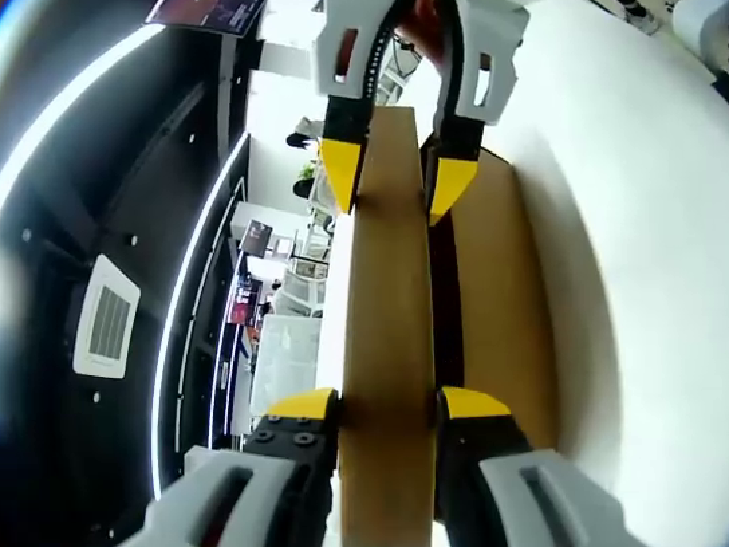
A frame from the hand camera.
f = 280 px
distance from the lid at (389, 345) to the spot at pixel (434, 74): 63 cm.
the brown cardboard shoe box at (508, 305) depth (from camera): 17 cm.
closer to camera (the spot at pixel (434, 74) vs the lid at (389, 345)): The lid at (389, 345).
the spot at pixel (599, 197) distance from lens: 15 cm.
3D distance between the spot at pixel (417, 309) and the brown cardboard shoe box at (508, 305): 8 cm.
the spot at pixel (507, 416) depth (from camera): 8 cm.
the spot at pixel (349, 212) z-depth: 16 cm.
